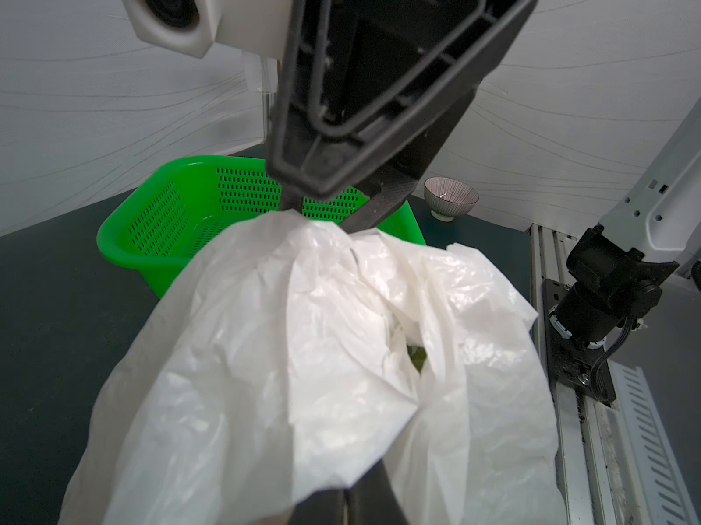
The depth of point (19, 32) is 0.372 m.
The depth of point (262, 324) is 0.071 m.
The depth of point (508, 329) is 0.103 m.
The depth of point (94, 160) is 0.501 m.
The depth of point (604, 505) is 0.276 m.
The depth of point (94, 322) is 0.332 m.
